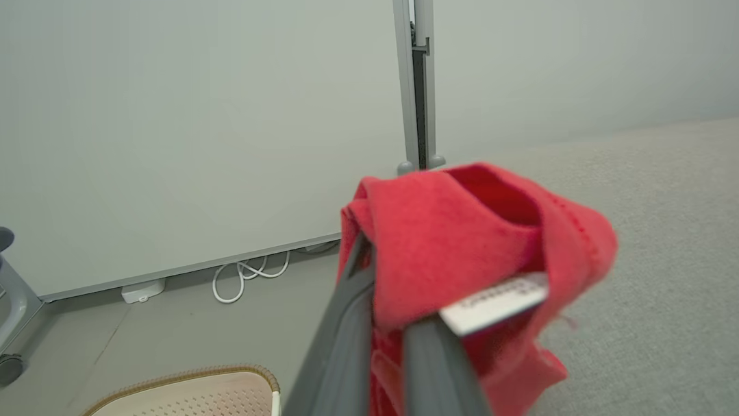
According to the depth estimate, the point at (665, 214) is 30.7 cm from the camera.
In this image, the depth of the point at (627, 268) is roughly 26.2 cm.
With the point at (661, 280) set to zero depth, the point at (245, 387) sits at 25.2 cm.
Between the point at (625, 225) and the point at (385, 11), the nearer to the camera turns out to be the point at (625, 225).
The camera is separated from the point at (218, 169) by 72.9 cm.
